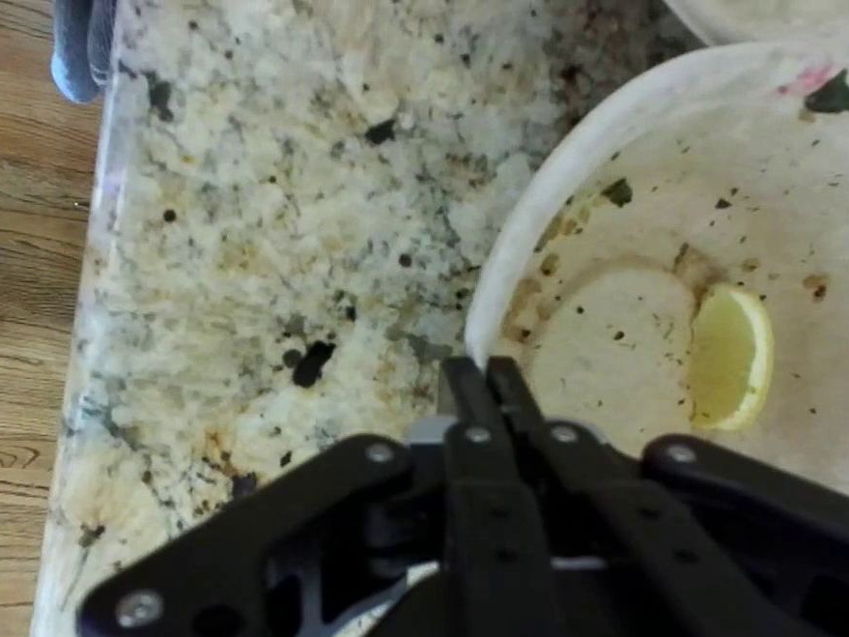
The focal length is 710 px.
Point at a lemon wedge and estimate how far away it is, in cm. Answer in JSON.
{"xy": [730, 359], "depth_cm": 24.0}
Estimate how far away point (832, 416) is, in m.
0.232
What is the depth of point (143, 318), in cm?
21.7
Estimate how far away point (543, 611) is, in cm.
7.6
